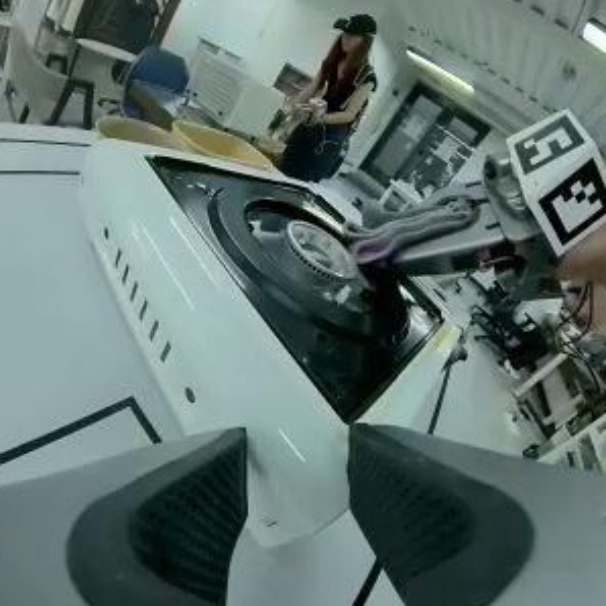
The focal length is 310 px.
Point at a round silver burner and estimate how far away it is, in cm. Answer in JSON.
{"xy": [320, 251], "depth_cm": 20.6}
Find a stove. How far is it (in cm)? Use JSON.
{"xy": [257, 322], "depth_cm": 12.4}
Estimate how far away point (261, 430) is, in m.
0.11
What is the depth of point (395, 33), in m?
4.04
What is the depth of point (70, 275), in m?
0.20
